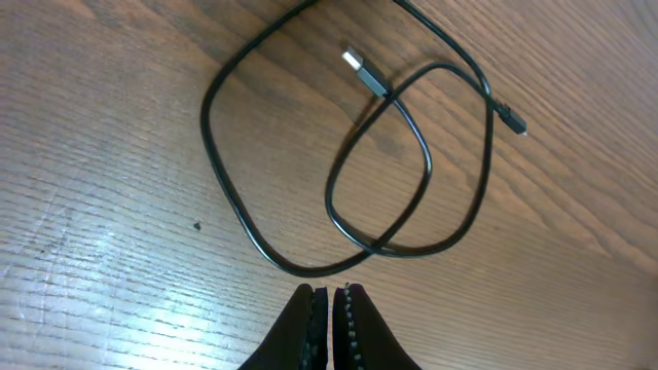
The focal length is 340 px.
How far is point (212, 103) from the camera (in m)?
0.176
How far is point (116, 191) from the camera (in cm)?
16.7
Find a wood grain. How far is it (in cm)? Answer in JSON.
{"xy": [140, 292], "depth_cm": 17.8}
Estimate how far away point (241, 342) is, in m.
0.203
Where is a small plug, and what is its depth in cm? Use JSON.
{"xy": [368, 73], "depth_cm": 19.4}
